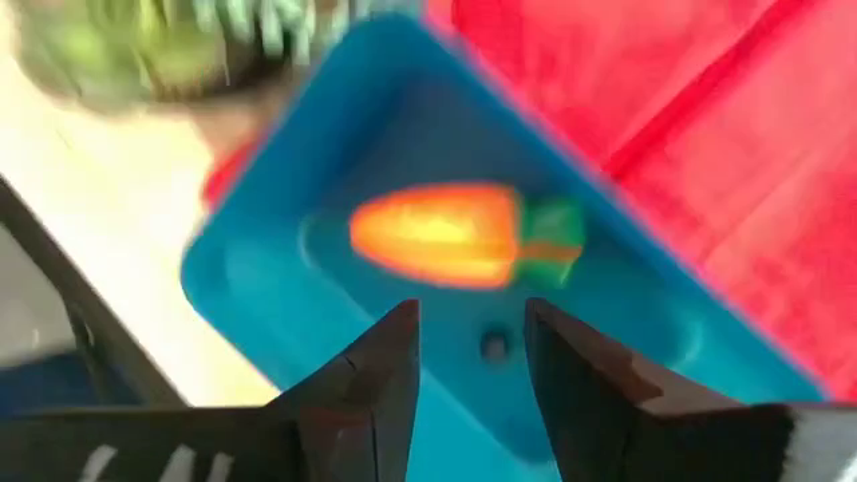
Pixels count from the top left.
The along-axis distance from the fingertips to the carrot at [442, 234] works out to 2.2 inches.
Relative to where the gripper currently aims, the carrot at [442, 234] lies 0.3 inches to the left and 0.0 inches up.
